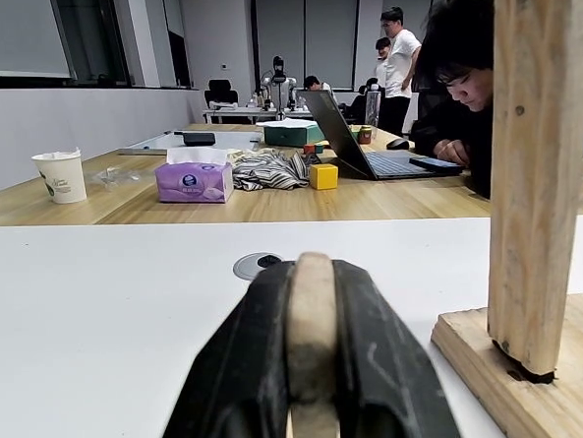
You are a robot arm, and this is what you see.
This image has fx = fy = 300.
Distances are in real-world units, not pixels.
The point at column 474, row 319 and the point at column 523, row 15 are 15.3 centimeters apart.
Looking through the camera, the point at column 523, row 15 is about 11.1 centimeters away.
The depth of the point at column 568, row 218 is 11.6 centimeters.
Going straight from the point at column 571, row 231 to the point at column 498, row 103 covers 6.1 centimeters.
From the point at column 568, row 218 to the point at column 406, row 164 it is 59.4 centimeters.
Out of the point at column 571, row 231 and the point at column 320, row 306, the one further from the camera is the point at column 571, row 231.
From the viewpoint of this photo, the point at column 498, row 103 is 12.7 centimeters away.
